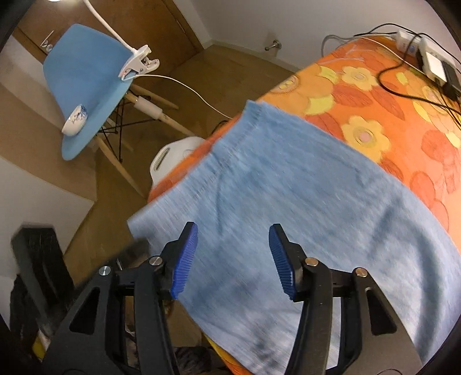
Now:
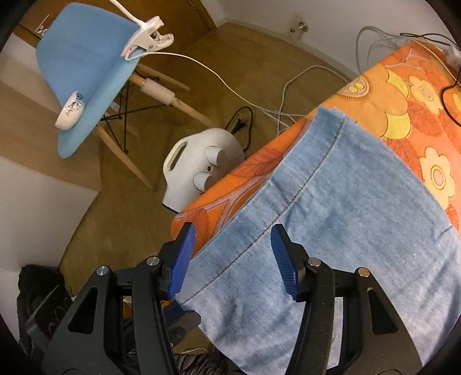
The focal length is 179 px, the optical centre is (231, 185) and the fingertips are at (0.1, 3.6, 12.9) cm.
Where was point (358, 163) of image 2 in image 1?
[275, 133]
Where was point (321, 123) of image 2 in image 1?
[247, 111]
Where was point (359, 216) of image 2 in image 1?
[274, 169]
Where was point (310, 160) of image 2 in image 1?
[236, 136]
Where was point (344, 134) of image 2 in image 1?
[263, 115]
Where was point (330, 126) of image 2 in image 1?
[253, 112]
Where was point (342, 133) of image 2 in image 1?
[262, 115]
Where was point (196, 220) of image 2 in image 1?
[165, 187]
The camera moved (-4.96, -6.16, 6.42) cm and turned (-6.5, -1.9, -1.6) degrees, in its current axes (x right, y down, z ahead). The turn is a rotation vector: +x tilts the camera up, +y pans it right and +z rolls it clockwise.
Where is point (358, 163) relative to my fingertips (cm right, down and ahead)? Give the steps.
Match in image 1: (275, 133)
Lens distortion: too large to triangulate
Depth ≈ 11.6 cm
Right of the camera ≈ 10.3 cm
Down from the camera ≈ -1.7 cm
From the fingertips = (right, down, depth) - fingertips = (10.3, -1.7, 11.6) - (0.1, 3.6, 12.9) = (10.2, -5.3, -1.3) cm
Would the fingertips close on that exact spot? no
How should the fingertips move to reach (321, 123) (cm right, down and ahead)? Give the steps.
Match in image 1: (247, 111)
Lens distortion: too large to triangulate
Depth ≈ 13.5 cm
Right of the camera ≈ 7.9 cm
Down from the camera ≈ -5.4 cm
From the fingertips = (right, down, depth) - fingertips = (7.9, -5.4, 13.5) - (0.1, 3.6, 12.9) = (7.8, -9.0, 0.6) cm
Would the fingertips close on that exact spot? no
